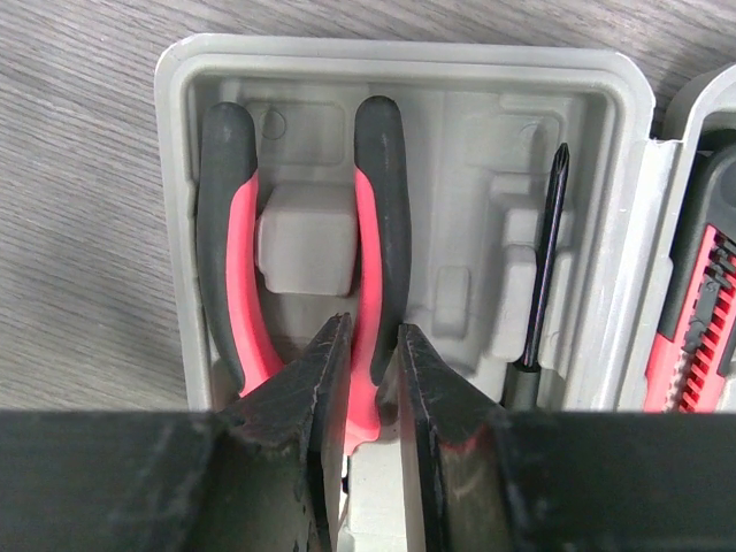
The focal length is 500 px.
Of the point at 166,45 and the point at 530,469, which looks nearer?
the point at 530,469

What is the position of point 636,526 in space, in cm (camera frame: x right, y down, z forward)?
(1.6, 1.5, 2.9)

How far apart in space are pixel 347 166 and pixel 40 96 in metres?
0.10

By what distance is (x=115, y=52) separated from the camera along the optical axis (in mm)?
146

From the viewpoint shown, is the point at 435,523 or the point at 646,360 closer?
the point at 435,523

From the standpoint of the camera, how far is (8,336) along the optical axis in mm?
183

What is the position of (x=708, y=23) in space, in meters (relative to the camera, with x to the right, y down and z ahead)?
(0.091, -0.067, 0.128)

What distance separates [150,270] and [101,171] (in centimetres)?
3.4

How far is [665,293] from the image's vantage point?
0.13 m

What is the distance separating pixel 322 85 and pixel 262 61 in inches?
1.02

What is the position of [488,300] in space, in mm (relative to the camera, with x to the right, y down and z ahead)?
(37, 8, 152)

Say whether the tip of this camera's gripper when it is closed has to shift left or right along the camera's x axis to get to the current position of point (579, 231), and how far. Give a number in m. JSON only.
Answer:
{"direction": "right", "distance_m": 0.055}

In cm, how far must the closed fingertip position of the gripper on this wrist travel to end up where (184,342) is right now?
5.6

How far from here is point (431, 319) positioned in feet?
0.54

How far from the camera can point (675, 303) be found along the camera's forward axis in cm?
13.4

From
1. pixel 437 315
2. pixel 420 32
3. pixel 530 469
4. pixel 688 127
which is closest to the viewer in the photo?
pixel 530 469

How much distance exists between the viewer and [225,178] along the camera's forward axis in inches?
5.04

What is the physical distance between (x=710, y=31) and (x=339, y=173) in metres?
0.11

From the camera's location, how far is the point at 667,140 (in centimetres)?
11.9

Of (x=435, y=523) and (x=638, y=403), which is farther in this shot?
(x=638, y=403)

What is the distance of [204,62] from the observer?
0.12 m

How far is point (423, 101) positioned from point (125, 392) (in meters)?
0.15

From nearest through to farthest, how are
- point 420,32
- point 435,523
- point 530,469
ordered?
point 530,469 → point 435,523 → point 420,32

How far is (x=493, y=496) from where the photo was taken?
0.04 m

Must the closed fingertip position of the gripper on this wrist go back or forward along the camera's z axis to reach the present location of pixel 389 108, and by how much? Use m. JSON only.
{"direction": "back", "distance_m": 0.025}

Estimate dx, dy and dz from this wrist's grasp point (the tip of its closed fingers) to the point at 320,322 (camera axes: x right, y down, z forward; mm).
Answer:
(-18, -2, 19)

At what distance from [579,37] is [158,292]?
0.499 ft
